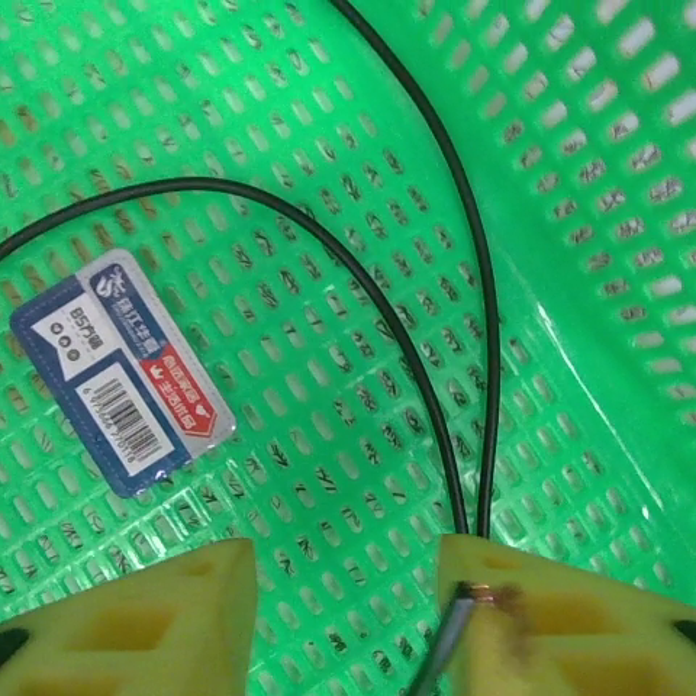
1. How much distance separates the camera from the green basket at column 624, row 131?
The camera is 4.2 inches from the green basket.
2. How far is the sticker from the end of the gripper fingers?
Roughly 3.3 inches.
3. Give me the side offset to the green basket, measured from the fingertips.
Roughly 2.1 inches right for the green basket.
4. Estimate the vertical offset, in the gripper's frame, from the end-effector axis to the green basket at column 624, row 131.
Go 2.5 inches up.
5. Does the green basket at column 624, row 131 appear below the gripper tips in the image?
No.
